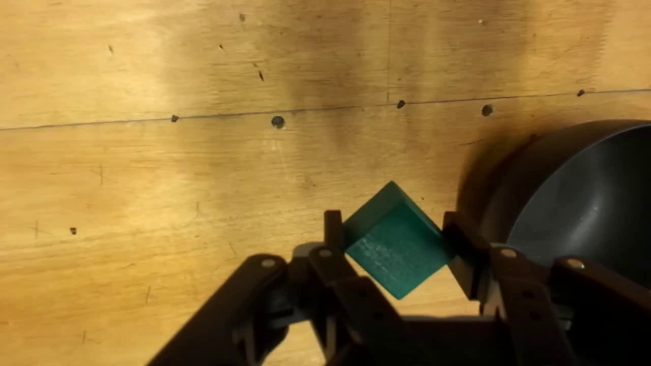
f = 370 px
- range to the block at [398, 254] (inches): 5.8
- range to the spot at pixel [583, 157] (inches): 11.6
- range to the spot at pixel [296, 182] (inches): 11.0
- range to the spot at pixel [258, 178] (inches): 10.8
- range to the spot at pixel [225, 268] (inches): 11.8
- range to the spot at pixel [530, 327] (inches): 3.3
